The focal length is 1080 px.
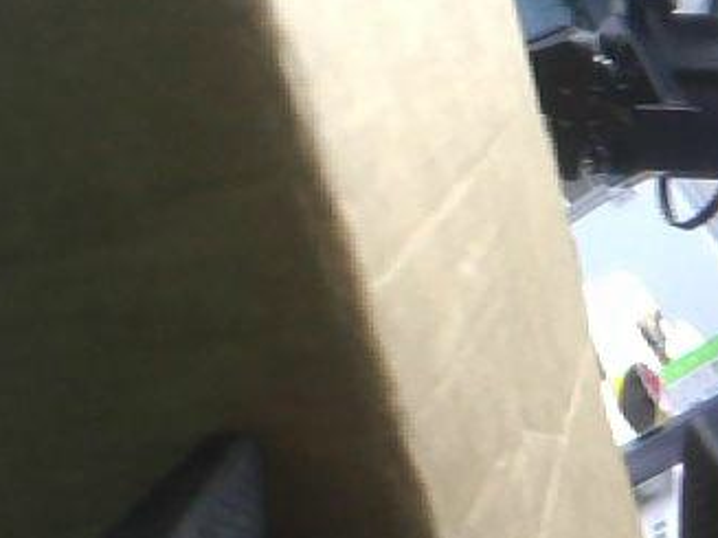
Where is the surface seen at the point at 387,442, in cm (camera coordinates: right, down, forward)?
(0.3, 1.8, 11.7)

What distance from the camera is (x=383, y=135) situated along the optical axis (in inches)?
5.00

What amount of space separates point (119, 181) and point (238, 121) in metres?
0.01

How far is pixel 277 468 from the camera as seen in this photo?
4.73 inches

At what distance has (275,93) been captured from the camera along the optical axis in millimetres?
106

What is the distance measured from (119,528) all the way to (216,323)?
0.99 inches

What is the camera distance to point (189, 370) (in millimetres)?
119

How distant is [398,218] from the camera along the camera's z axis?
127 millimetres

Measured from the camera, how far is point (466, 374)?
0.14 metres

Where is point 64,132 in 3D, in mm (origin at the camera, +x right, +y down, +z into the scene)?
(-29, -14, 113)

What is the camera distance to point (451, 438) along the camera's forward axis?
0.13m

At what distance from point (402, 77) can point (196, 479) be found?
5.9 centimetres

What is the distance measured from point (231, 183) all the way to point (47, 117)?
0.065ft

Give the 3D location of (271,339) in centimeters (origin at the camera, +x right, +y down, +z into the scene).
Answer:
(-0.9, 0.7, 11.5)

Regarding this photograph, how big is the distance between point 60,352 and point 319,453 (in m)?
0.03

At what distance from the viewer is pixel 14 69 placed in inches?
4.39

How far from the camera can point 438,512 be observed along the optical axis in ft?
0.40

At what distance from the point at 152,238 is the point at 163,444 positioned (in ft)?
0.08
